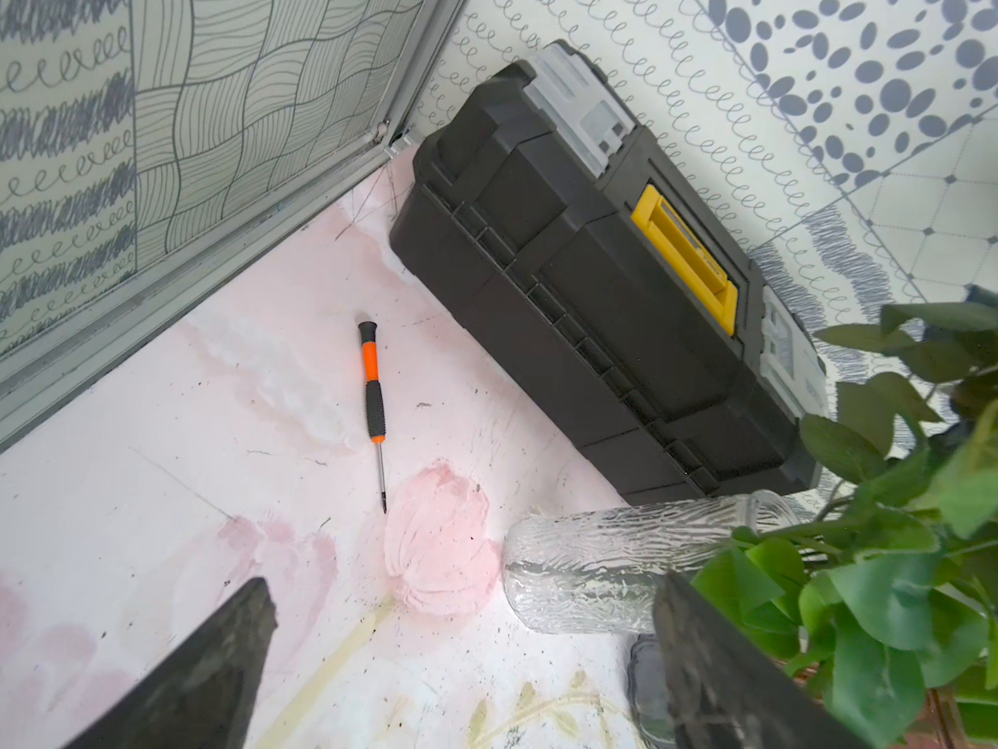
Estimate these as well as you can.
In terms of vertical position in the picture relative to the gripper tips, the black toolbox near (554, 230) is further up.
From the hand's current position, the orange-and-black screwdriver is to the left.
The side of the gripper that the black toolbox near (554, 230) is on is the right.
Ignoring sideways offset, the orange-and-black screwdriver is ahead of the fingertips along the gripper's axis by 21 centimeters.
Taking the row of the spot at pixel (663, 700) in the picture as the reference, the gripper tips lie above it.
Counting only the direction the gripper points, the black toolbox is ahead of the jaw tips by 25 centimeters.
